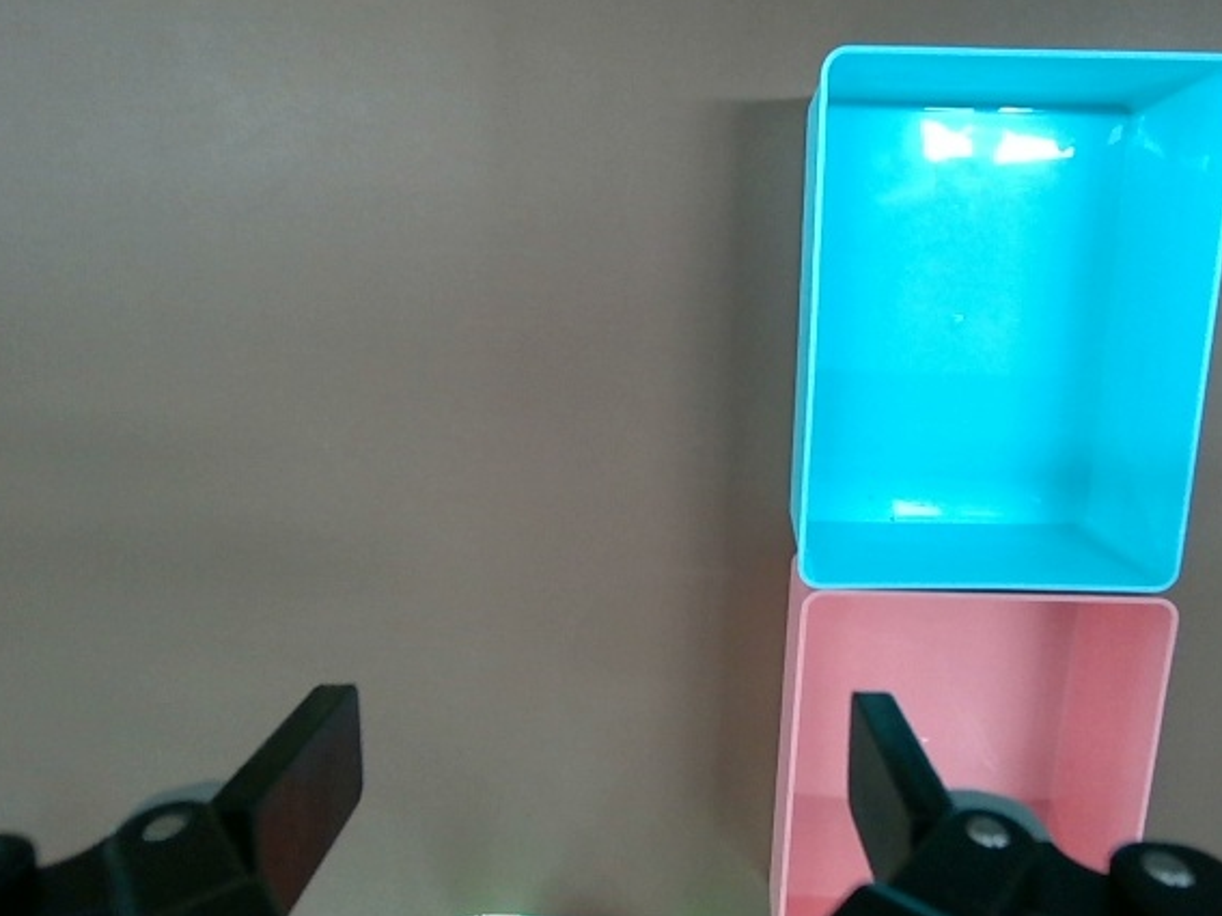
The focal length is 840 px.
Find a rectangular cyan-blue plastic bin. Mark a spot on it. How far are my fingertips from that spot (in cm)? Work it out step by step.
Where the fingertips would meet: at (611, 710), depth ≈ 16.4 cm
Rectangular cyan-blue plastic bin: at (1018, 210), depth ≈ 57.3 cm
Ahead = object depth − fingertip depth = 57.3 − 16.4 = 40.9 cm
Right of the fingertips ≈ 25.3 cm
Down from the fingertips ≈ -19.5 cm
Distance = √(ahead² + right² + down²) = √(40.9² + 25.3² + (-19.5)²) = 51.9 cm
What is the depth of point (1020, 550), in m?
0.568
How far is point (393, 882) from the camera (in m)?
0.672
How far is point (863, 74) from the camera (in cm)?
50.5
